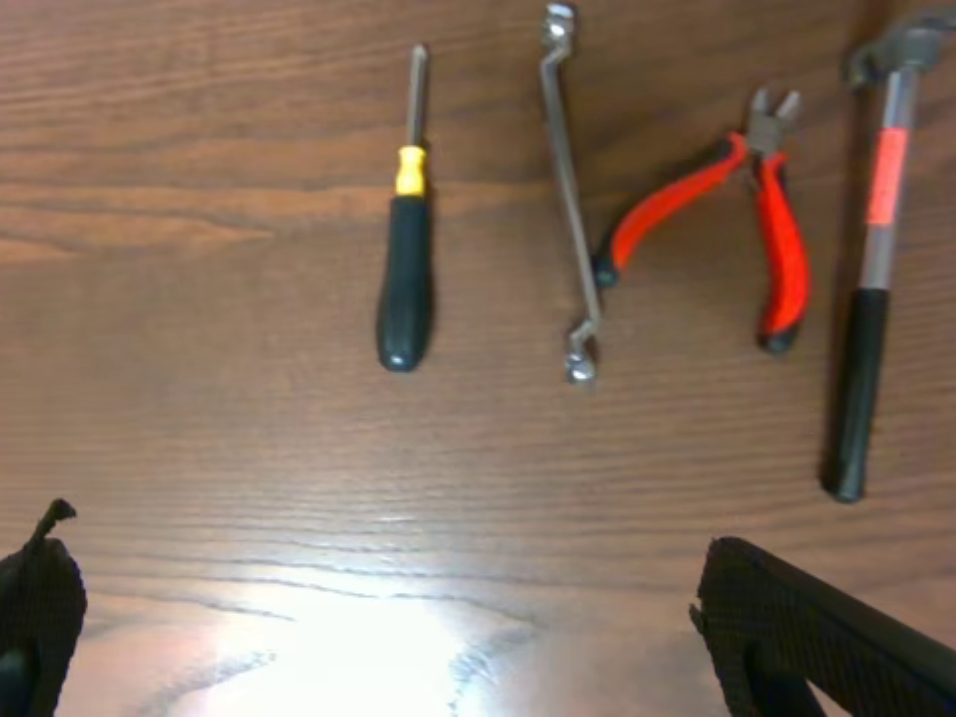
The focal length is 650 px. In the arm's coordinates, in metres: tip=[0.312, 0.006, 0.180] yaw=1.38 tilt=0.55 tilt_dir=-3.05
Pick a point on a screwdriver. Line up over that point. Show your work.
Screwdriver: pixel (405, 311)
Where the gripper would land: (460, 478)
Gap right in the picture ≈ -0.022 m
Gap up in the picture ≈ 0.071 m
Picture right, in the arm's axes = (cos(yaw), sin(yaw)) = (cos(1.38), sin(1.38)) = (0.190, 0.982)
Picture up, in the arm's axes = (-sin(yaw), cos(yaw)) = (-0.982, 0.190)
Move = gap right × picture right + gap up × picture up = -0.022 × (0.190, 0.982) + 0.071 × (-0.982, 0.190) = (-0.074, -0.008) m
New position = tip + move = (0.312, 0.006) + (-0.074, -0.008) = (0.238, -0.002) m
Distance to move = √((-0.074)² + (-0.008)²) = 0.074 m
Lined up before moving (within 0.02 m)? 0.074 ≥ 0.02, so no
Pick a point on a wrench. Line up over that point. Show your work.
Wrench: pixel (582, 369)
Where the gripper would land: (460, 478)
Gap right in the picture ≈ 0.052 m
Gap up in the picture ≈ 0.047 m
Picture right, in the arm's axes = (cos(yaw), sin(yaw)) = (cos(1.38), sin(1.38)) = (0.190, 0.982)
Picture up, in the arm's axes = (-sin(yaw), cos(yaw)) = (-0.982, 0.190)
Move = gap right × picture right + gap up × picture up = 0.052 × (0.190, 0.982) + 0.047 × (-0.982, 0.190) = (-0.036, 0.060) m
New position = tip + move = (0.312, 0.006) + (-0.036, 0.060) = (0.276, 0.066) m
Distance to move = √((-0.036)² + 0.060²) = 0.070 m
Lined up before moving (within 0.02 m)? 0.070 ≥ 0.02, so no
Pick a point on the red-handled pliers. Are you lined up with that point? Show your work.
Red-handled pliers: pixel (755, 146)
Where the gripper would land: (460, 478)
Gap right in the picture ≈ 0.121 m
Gap up in the picture ≈ 0.136 m
Picture right, in the arm's axes = (cos(yaw), sin(yaw)) = (cos(1.38), sin(1.38)) = (0.190, 0.982)
Picture up, in the arm's axes = (-sin(yaw), cos(yaw)) = (-0.982, 0.190)
Move = gap right × picture right + gap up × picture up = 0.121 × (0.190, 0.982) + 0.136 × (-0.982, 0.190) = (-0.111, 0.145) m
New position = tip + move = (0.312, 0.006) + (-0.111, 0.145) = (0.201, 0.151) m
Distance to move = √((-0.111)² + 0.145²) = 0.183 m
Lined up (within 0.02 m)? 0.183 ≥ 0.02, so no
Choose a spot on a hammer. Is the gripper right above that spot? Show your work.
Hammer: pixel (893, 60)
Where the gripper would land: (460, 478)
Gap right in the picture ≈ 0.161 m
Gap up in the picture ≈ 0.156 m
Picture right, in the arm's axes = (cos(yaw), sin(yaw)) = (cos(1.38), sin(1.38)) = (0.190, 0.982)
Picture up, in the arm's axes = (-sin(yaw), cos(yaw)) = (-0.982, 0.190)
Move = gap right × picture right + gap up × picture up = 0.161 × (0.190, 0.982) + 0.156 × (-0.982, 0.190) = (-0.123, 0.188) m
New position = tip + move = (0.312, 0.006) + (-0.123, 0.188) = (0.189, 0.194) m
Distance to move = √((-0.123)² + 0.188²) = 0.225 m
Lined up (within 0.02 m)? 0.225 ≥ 0.02, so no
